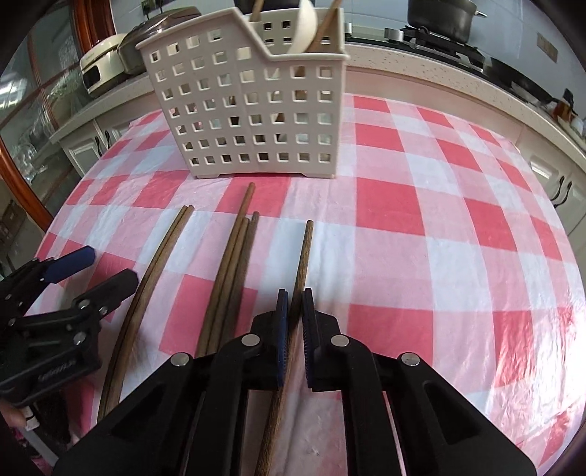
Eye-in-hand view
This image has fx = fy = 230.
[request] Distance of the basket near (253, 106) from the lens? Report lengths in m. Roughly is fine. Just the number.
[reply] 0.14
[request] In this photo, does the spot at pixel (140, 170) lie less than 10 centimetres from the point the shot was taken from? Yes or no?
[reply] no
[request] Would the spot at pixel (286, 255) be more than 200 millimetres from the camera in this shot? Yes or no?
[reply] no
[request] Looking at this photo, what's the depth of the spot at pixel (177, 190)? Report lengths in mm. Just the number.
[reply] 201
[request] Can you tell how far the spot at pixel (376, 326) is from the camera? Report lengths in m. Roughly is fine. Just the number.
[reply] 0.12
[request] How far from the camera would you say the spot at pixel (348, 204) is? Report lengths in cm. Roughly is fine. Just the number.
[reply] 17
